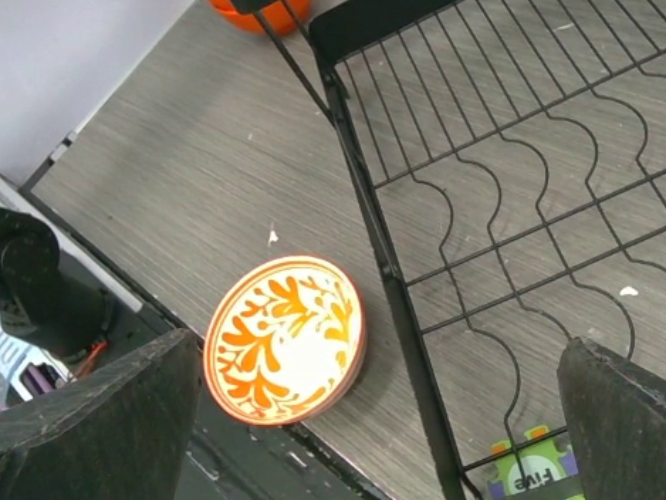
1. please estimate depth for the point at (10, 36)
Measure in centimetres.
71.2 cm
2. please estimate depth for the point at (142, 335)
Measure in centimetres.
51.9 cm
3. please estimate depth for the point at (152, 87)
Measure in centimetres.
69.4 cm
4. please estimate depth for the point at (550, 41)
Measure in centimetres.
47.0 cm
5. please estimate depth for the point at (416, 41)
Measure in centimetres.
52.9 cm
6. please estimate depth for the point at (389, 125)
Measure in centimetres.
50.4 cm
